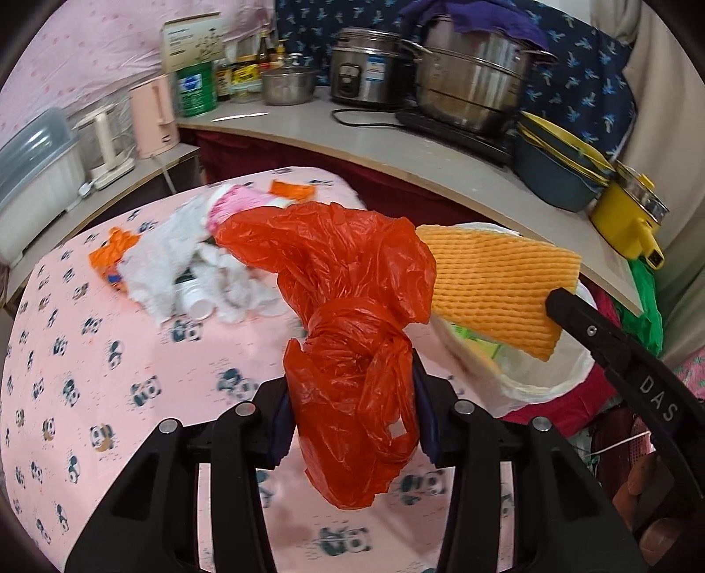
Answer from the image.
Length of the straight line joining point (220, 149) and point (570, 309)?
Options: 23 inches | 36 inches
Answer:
36 inches
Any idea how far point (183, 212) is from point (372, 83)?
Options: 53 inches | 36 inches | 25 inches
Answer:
25 inches
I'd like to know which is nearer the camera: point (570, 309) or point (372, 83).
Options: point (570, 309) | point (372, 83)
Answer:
point (570, 309)
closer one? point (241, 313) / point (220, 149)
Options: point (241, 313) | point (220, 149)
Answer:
point (241, 313)
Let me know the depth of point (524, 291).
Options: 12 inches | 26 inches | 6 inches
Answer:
6 inches
